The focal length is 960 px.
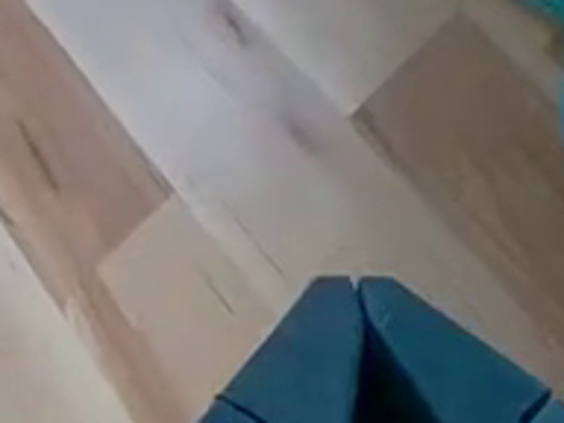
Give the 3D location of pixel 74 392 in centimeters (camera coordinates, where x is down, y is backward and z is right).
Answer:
(4.6, -24.5, -5.3)

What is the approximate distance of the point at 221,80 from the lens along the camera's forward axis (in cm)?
24.9

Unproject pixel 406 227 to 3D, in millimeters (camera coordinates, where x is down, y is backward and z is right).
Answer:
(4, -223, 29)

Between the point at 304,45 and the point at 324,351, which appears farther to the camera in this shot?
the point at 304,45

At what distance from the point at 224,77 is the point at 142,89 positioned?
2.4 centimetres

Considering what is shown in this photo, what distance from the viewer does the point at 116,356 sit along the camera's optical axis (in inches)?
9.57

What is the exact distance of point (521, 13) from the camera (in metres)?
0.225

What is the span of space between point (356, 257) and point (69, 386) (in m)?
0.082

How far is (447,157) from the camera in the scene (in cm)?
22.4

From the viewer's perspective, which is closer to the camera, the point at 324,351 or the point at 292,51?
the point at 324,351

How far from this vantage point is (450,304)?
216 millimetres

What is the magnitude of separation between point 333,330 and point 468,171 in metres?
0.138

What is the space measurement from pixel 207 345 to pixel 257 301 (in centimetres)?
1.7

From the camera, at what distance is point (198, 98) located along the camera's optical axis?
25.1cm

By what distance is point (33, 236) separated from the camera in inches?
10.22

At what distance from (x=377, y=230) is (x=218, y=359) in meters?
0.049

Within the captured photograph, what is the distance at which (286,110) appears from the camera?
24.1 cm

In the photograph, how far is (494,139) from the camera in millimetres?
220

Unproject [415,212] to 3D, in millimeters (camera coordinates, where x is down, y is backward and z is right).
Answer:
(0, -223, 31)

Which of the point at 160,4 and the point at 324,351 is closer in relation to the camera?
the point at 324,351

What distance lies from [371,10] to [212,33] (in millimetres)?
44
